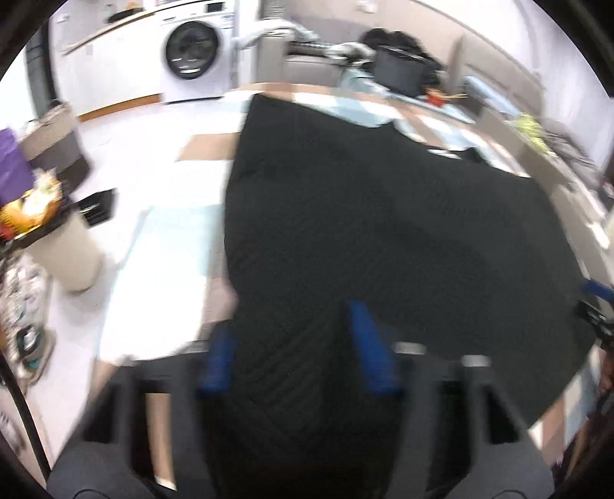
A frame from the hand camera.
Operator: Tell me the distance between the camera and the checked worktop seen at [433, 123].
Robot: Looks like 41.0 cm.
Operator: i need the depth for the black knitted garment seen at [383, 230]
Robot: The camera is 15.9 cm from the black knitted garment seen at [383, 230].
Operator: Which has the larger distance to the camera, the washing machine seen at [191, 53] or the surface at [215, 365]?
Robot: The washing machine seen at [191, 53] is the farther one.
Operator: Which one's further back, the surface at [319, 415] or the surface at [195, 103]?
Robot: The surface at [195, 103] is farther.
